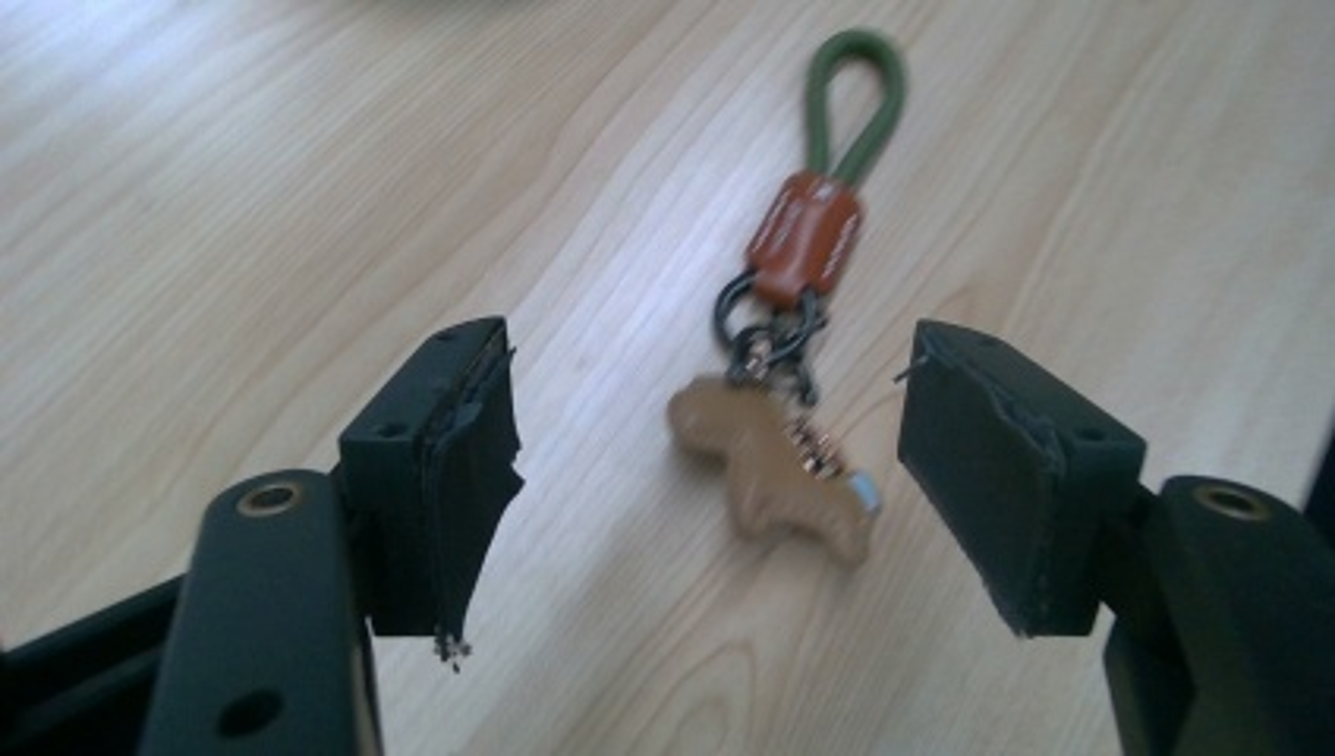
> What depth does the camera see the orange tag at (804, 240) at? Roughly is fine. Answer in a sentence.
It's 19 cm away.
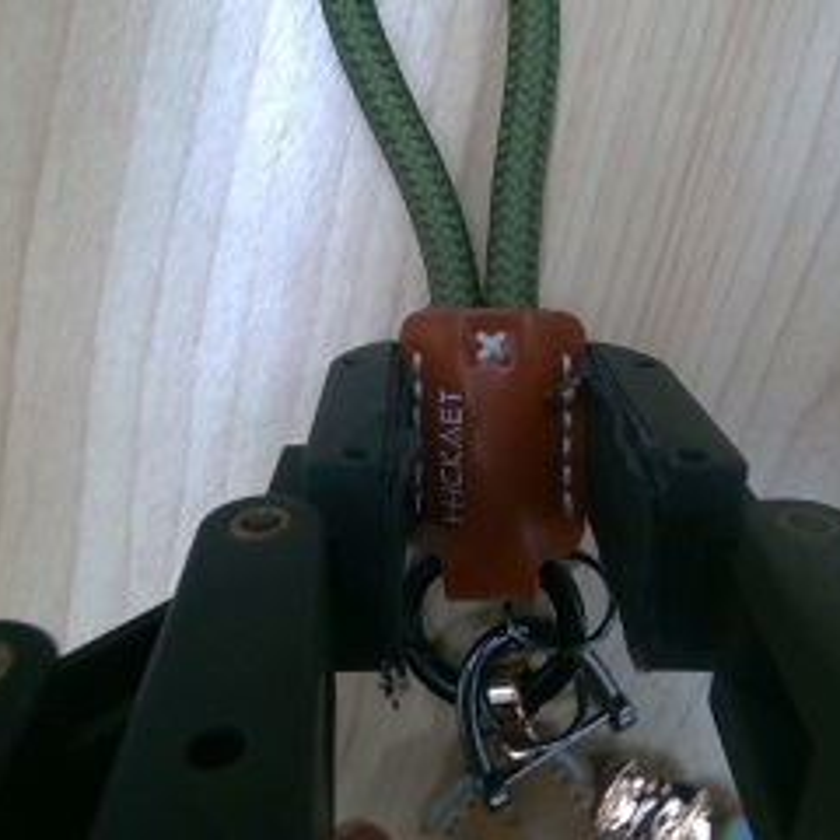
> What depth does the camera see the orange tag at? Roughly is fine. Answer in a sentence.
It's 9 cm away.
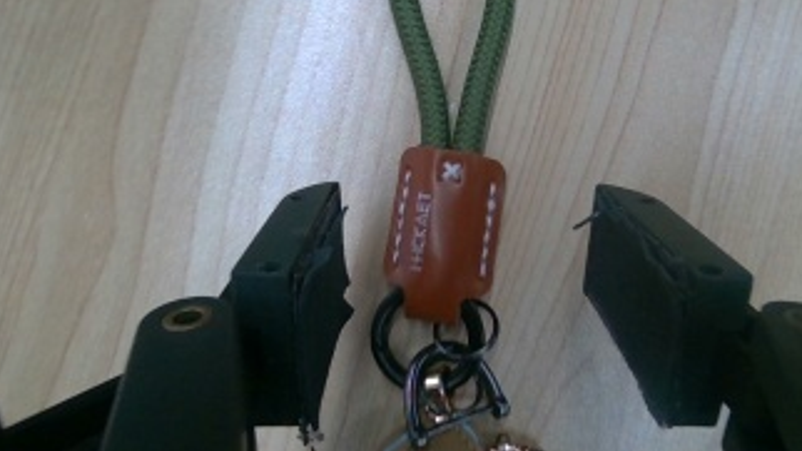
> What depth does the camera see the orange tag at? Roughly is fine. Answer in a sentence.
It's 12 cm away.
